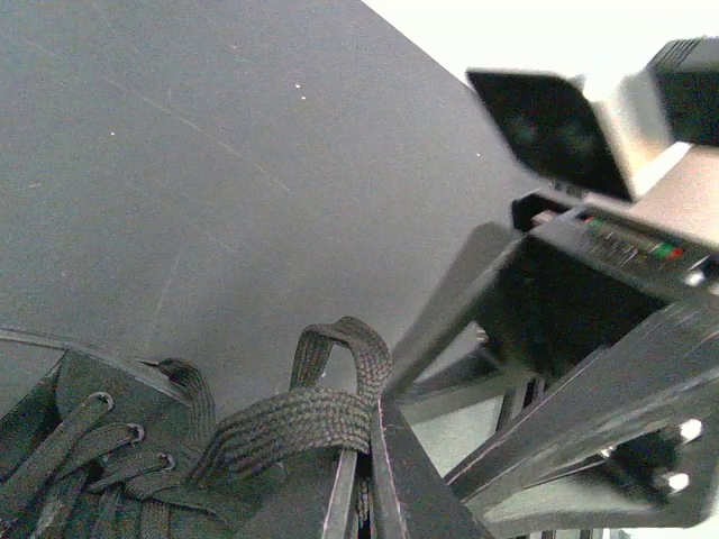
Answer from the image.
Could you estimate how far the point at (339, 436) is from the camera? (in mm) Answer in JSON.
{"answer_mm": 76}
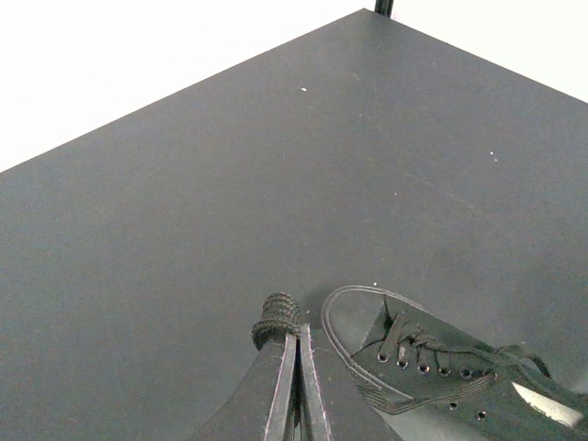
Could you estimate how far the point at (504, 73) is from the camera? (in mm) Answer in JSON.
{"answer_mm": 623}
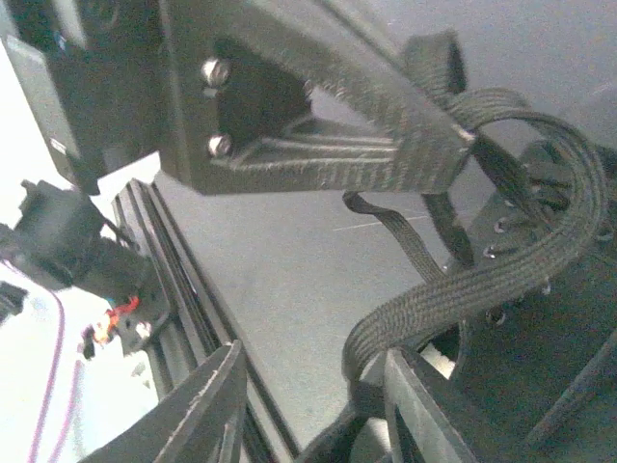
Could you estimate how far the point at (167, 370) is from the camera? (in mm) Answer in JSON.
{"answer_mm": 335}
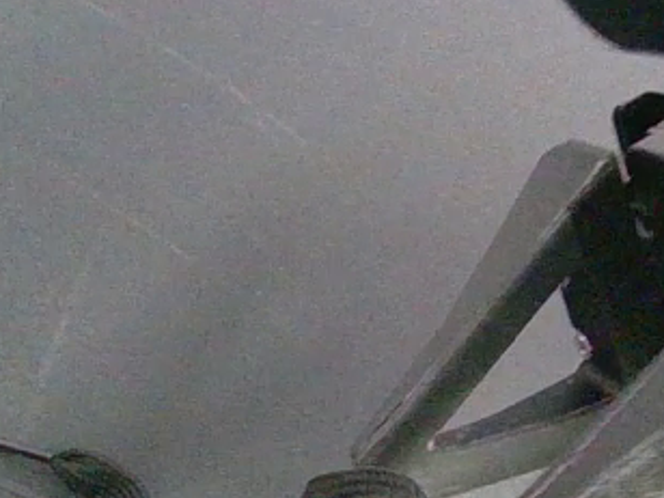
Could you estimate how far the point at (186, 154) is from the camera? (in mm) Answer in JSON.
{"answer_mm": 288}
